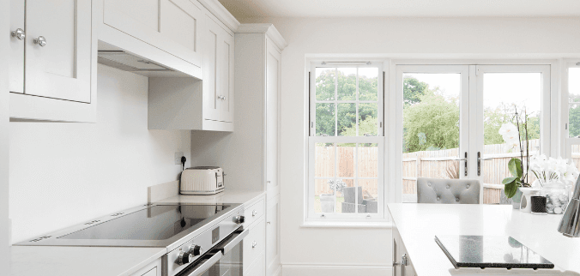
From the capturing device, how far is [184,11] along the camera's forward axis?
2.55m

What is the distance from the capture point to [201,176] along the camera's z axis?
319cm

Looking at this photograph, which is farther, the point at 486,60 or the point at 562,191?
the point at 486,60

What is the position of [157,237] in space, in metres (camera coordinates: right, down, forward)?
(-0.53, 0.40, 1.85)

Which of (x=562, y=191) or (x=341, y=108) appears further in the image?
(x=341, y=108)

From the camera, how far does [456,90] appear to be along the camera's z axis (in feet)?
13.6

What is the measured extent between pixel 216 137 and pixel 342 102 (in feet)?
4.28

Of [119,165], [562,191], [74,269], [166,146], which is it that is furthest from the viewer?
[166,146]

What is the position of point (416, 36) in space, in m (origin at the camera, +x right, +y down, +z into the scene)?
(1.19, -0.94, 3.90)

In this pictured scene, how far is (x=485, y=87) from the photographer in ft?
13.4

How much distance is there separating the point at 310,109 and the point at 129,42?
249 centimetres

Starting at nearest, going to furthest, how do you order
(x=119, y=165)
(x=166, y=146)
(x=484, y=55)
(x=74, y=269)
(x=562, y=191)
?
(x=74, y=269)
(x=562, y=191)
(x=119, y=165)
(x=166, y=146)
(x=484, y=55)

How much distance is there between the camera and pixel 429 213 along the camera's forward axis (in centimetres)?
227

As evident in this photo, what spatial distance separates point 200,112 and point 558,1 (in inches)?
115

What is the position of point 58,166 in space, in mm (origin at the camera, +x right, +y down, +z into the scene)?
(-1015, 128, 2082)

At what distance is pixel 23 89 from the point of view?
1.37 metres

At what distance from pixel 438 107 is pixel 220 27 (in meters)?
2.21

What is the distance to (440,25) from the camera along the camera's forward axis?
3.88 metres

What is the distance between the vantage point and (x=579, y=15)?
3651 mm

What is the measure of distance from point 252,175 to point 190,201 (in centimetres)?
70

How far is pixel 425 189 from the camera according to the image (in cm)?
339

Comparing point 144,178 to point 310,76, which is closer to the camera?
point 144,178

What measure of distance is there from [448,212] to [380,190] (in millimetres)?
1857
